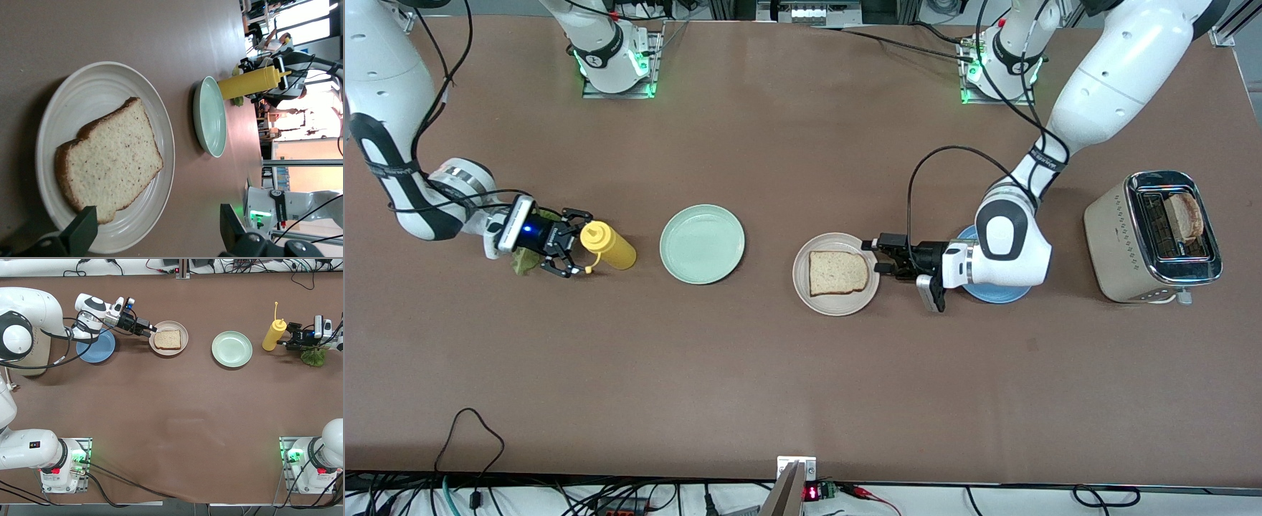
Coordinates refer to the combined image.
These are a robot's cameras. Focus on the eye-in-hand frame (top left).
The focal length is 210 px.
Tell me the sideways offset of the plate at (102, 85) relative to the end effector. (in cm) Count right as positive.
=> -6.7
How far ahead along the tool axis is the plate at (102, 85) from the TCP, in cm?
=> 6.9
